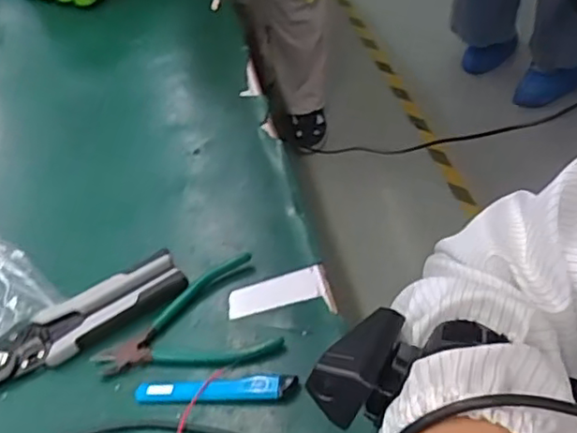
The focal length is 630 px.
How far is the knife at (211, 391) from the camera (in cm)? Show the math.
Edges: (134, 392), (295, 388)
Physical size across the view ≈ 12.5 cm
Size in the image = √((295 − 134)² + (392 − 388)²) = 161 px
Distance = focal length × physical size ÷ size in the image = 630 × 12.5 ÷ 161 = 48.9 cm
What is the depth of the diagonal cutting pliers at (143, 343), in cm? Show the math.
Edges: (93, 360), (284, 340)
Physical size across the view ≈ 16.1 cm
Size in the image = √((284 − 93)² + (360 − 340)²) = 192 px
Distance = focal length × physical size ÷ size in the image = 630 × 16.1 ÷ 192 = 52.8 cm
